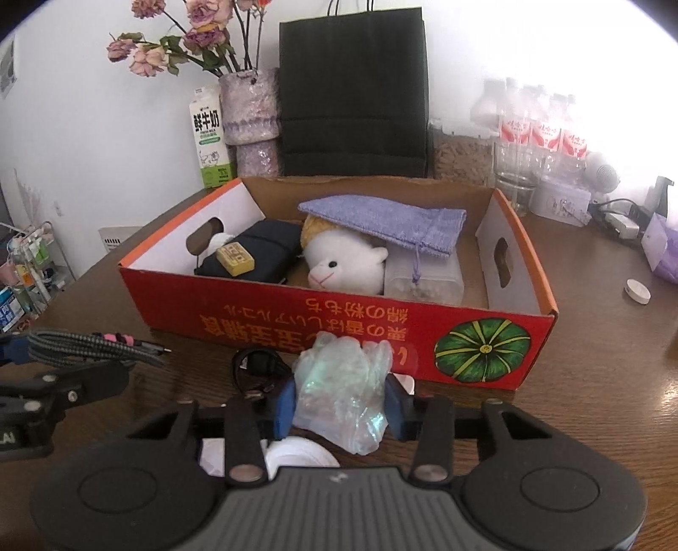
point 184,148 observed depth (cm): 69
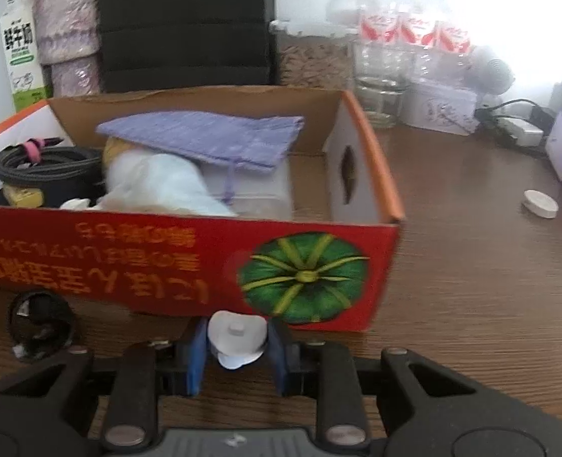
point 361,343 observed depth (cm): 19
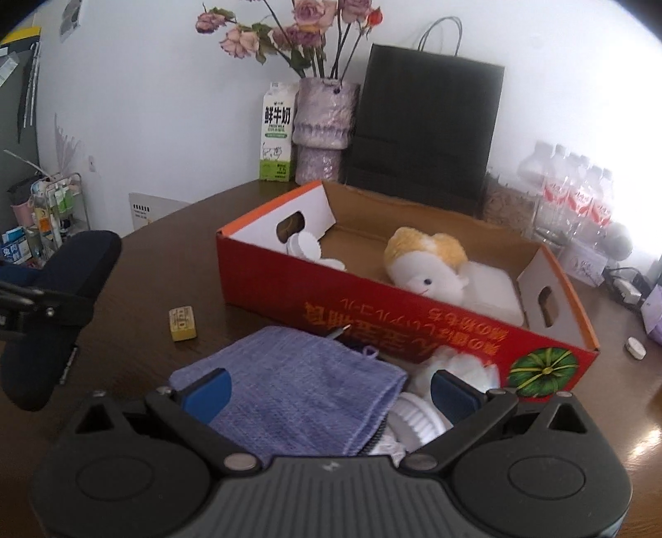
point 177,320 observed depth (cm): 24
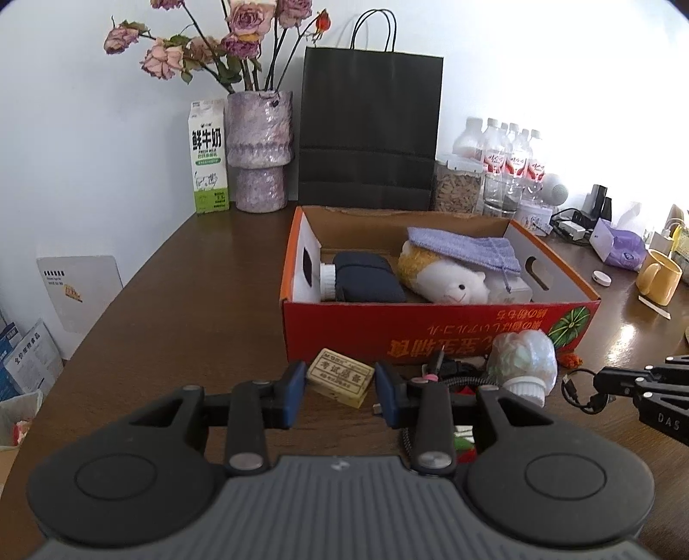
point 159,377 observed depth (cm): 26
